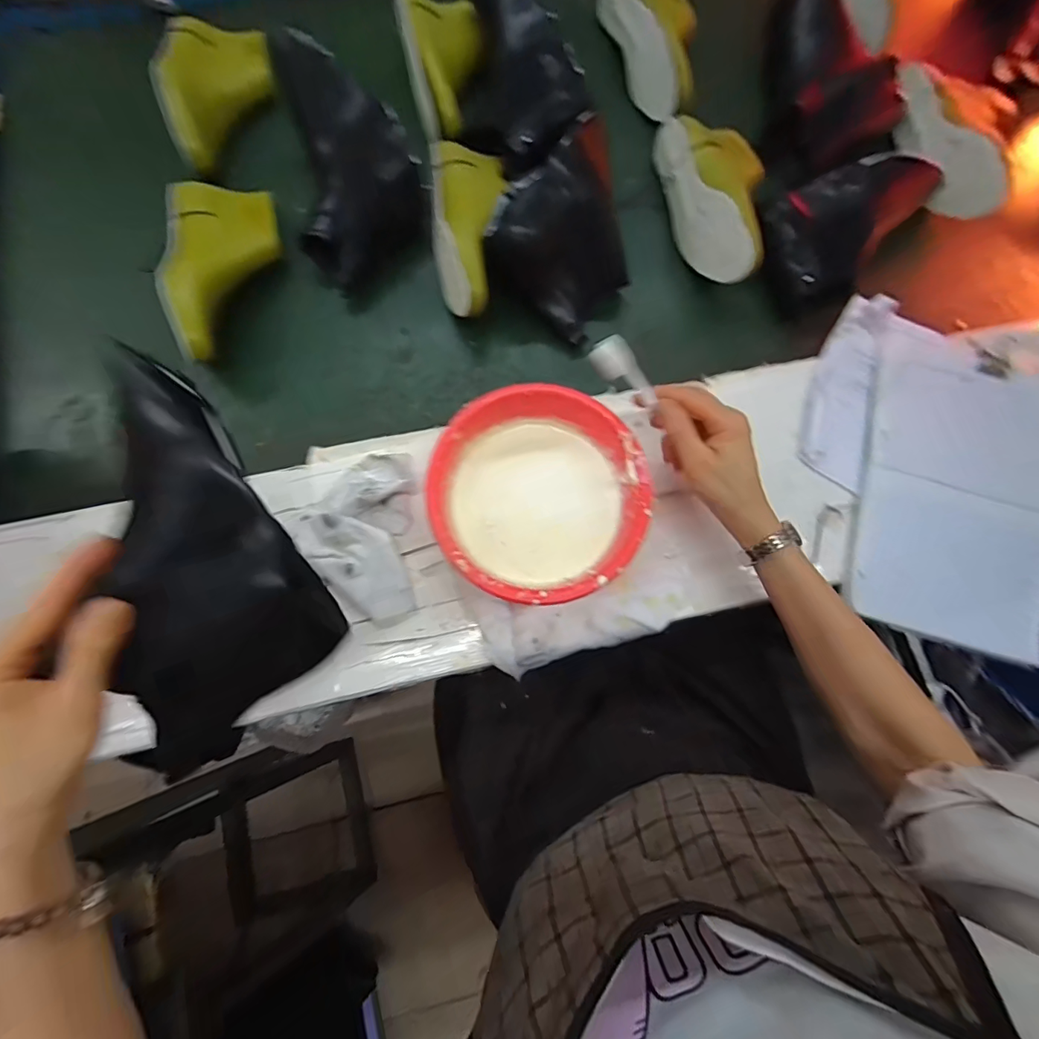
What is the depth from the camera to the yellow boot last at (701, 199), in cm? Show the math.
Opposite edges: (687, 115), (733, 284)
Physical size parallel to the image plane ≈ 20.9 cm
Size in the image = √((733 − 687)² + (284 − 115)²) = 175 px
Focal length ≈ 470 px
Distance = focal length × physical size / size in the image = 470 × 20.9 / 175 = 56.1 cm
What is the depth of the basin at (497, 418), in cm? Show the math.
Opposite edges: (424, 497), (654, 497)
Physical size parallel to the image plane ≈ 21.3 cm
Size in the image = 654 − 424 = 230 px
Distance = focal length × physical size / size in the image = 470 × 21.3 / 230 = 43.5 cm
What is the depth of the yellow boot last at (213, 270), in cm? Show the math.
Opposite edges: (204, 182), (204, 363)
Physical size parallel to the image plane ≈ 20.1 cm
Size in the image = 363 − 182 = 181 px
Distance = focal length × physical size / size in the image = 470 × 20.1 / 181 = 52.2 cm
